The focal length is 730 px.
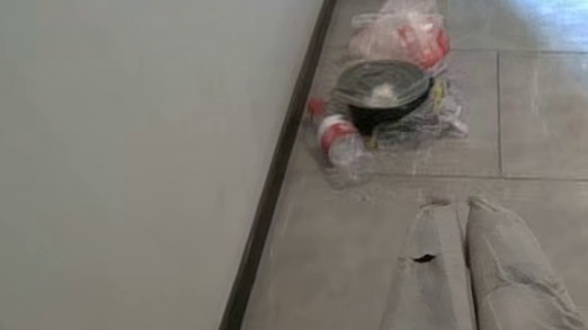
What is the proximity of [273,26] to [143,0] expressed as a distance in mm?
498

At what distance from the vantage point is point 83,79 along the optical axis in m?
0.63

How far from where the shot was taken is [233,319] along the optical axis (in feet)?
3.27

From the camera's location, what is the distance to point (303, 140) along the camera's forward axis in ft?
4.41

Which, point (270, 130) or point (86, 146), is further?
point (270, 130)

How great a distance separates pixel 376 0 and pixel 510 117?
0.55 m

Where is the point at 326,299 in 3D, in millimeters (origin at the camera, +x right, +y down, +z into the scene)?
(46, 191, 1037)

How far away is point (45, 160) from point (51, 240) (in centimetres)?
6.1

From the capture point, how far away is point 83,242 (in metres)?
0.63

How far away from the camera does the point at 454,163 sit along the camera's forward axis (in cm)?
124.5

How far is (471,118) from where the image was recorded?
4.427ft

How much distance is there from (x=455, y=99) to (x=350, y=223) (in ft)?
1.29

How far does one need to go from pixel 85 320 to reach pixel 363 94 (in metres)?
0.77

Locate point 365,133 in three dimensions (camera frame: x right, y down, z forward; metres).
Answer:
(0.129, -0.053, 1.318)

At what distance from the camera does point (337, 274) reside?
1072 millimetres

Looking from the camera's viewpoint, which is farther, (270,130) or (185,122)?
(270,130)

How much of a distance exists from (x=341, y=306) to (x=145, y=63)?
0.45 metres

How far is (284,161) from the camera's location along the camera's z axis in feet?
4.24

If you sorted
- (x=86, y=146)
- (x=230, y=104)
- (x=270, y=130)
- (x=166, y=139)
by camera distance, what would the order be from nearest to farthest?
(x=86, y=146) < (x=166, y=139) < (x=230, y=104) < (x=270, y=130)

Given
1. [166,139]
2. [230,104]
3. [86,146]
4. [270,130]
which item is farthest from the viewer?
[270,130]

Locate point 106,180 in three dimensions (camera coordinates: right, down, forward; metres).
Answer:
(-0.159, 0.016, 0.670)

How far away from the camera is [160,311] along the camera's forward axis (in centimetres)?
77.7
